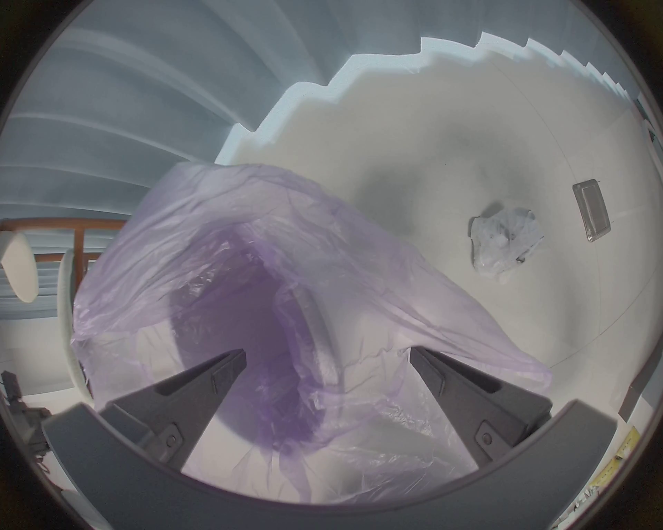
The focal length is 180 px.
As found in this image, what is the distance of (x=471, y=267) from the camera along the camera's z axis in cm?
24.9

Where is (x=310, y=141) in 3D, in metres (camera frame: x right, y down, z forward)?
(-0.047, -0.289, 0.364)

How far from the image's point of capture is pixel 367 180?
0.32 meters

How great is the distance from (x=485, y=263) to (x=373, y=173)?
0.25m

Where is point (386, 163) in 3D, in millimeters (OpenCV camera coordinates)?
(105, -193, 301)

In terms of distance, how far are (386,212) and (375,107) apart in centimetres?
25.1

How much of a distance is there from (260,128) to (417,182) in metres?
0.47

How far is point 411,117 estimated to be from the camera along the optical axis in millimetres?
277

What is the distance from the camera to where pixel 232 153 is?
0.47m

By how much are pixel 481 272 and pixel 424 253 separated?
102 mm

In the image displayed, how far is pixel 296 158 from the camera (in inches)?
14.85

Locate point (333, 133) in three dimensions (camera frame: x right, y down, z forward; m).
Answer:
(0.006, -0.295, 0.342)

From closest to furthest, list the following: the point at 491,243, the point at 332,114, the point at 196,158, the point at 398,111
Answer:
the point at 491,243 < the point at 398,111 < the point at 332,114 < the point at 196,158

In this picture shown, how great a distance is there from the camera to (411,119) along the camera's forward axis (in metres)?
0.28

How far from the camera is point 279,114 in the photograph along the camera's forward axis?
40.3cm

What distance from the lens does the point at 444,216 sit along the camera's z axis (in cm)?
26.5

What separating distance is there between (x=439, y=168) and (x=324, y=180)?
8.85 inches

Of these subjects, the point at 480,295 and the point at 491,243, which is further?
the point at 480,295

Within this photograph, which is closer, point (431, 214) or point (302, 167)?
point (431, 214)

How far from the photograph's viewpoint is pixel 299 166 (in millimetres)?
374

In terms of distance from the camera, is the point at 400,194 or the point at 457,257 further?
the point at 400,194

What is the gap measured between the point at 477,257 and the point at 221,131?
707 millimetres

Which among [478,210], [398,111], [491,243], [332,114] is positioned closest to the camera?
[491,243]
